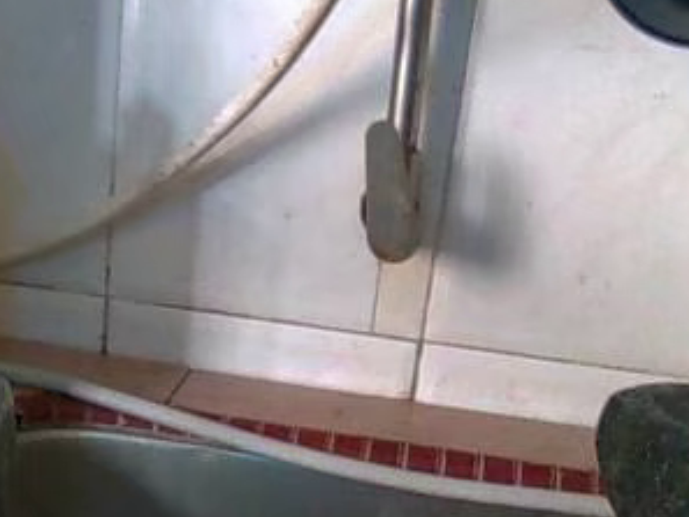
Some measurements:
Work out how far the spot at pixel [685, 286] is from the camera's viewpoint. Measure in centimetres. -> It's 53.3 cm away.
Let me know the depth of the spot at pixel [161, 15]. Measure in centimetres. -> Its depth is about 52.0 cm.
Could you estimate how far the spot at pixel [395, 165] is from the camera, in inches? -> Maybe 18.1 in.
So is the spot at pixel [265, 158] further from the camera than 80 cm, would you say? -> Nope.
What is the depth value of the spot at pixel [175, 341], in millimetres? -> Maybe 556 mm.
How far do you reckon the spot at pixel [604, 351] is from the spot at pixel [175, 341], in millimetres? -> ~248 mm
